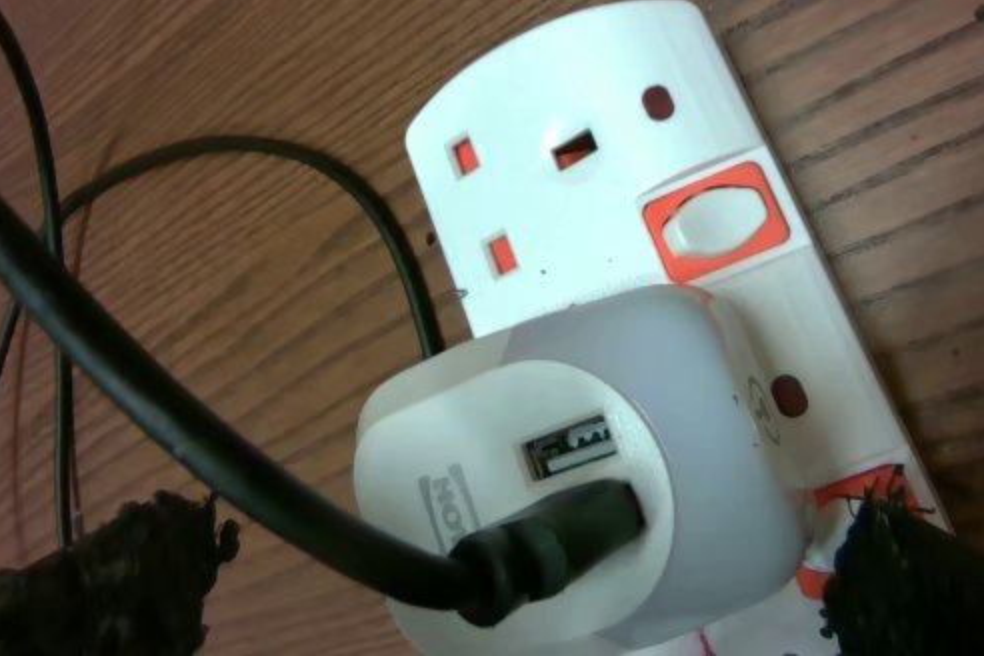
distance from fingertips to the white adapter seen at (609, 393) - 3 cm
